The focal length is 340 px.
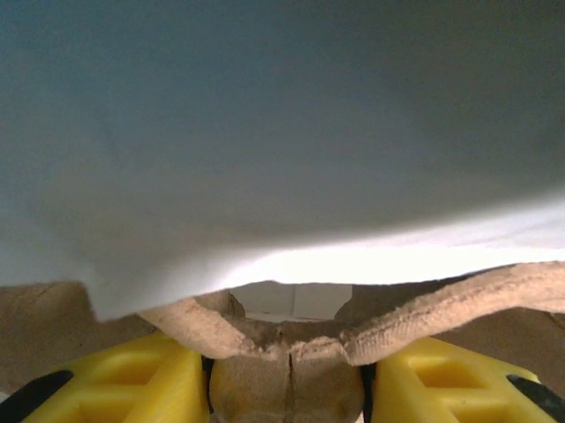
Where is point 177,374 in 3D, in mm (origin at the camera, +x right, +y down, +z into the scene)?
(-19, 30, 63)

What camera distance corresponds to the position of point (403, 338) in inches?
2.49

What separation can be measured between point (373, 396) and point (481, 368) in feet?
0.077

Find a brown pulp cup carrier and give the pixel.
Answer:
(441, 300)

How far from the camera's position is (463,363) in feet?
0.218

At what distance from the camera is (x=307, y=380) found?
0.070 metres

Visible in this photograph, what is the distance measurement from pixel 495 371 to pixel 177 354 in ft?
0.199

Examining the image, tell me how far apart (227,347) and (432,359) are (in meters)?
0.041

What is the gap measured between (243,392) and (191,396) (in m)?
0.011

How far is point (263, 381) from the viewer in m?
0.070

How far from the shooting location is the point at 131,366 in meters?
0.070

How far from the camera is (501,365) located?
0.065 metres

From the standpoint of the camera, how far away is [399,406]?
6.0 centimetres

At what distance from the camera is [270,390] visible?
0.070 metres

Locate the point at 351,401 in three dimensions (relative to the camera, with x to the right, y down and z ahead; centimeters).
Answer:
(1.5, 4.0, 7.2)
